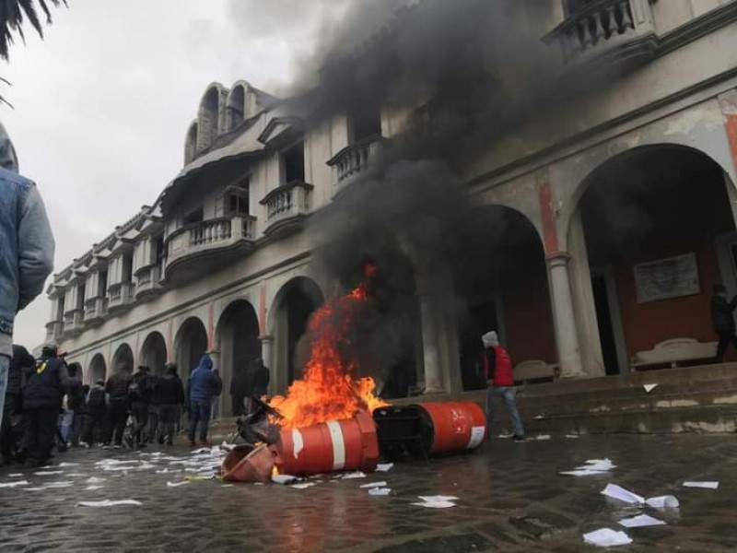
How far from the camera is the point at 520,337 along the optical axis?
1401cm

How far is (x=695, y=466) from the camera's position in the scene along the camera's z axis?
4758mm

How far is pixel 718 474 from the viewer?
4.36 m

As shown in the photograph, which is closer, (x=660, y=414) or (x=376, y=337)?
(x=660, y=414)

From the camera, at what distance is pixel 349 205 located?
488 inches

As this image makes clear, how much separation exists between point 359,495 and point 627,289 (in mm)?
10112

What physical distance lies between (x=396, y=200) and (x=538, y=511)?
26.9ft

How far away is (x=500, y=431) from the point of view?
9.39 metres

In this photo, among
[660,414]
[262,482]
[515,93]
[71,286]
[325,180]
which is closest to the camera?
[262,482]

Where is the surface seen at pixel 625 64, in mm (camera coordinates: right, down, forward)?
(4624, -3827, 9547)

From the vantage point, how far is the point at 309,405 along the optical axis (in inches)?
281

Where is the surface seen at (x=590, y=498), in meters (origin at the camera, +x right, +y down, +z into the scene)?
(1.58, 1.58, 3.77)

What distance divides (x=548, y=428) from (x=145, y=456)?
7475 millimetres

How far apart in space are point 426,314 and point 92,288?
24.7 meters

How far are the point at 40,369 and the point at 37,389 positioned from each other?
351 mm

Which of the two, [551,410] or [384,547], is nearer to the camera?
[384,547]

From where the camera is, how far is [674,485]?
13.3ft

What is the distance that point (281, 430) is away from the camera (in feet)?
18.9

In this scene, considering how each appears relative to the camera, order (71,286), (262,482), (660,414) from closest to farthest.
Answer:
(262,482)
(660,414)
(71,286)

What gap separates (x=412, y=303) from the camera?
1244 cm

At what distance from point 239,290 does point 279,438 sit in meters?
13.5

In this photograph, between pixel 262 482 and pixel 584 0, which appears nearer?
pixel 262 482

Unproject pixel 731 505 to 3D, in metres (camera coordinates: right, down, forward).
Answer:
(2.27, 1.43, 3.31)
